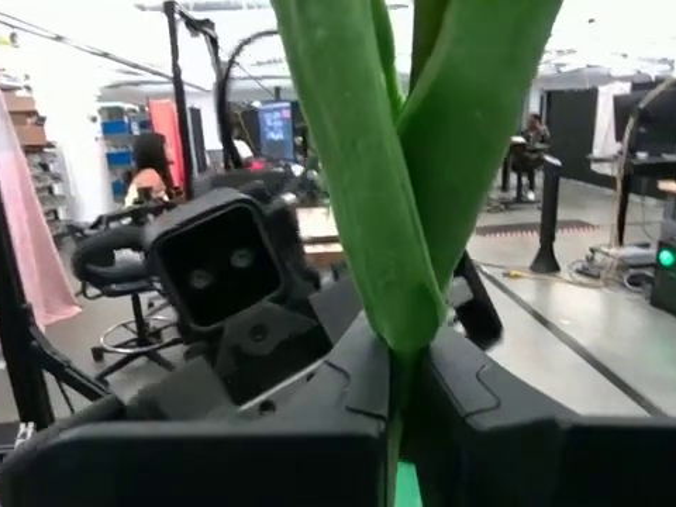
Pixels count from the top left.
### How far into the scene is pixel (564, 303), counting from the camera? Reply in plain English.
Maybe 3.47 meters.

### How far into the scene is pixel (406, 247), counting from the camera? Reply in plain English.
Maybe 0.08 meters.

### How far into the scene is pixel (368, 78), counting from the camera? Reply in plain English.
Maybe 0.07 meters.

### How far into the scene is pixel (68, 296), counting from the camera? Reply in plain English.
Maybe 3.55 meters.

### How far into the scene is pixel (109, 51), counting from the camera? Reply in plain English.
Maybe 4.81 meters.

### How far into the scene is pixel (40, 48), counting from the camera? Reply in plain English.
Maybe 4.59 meters.

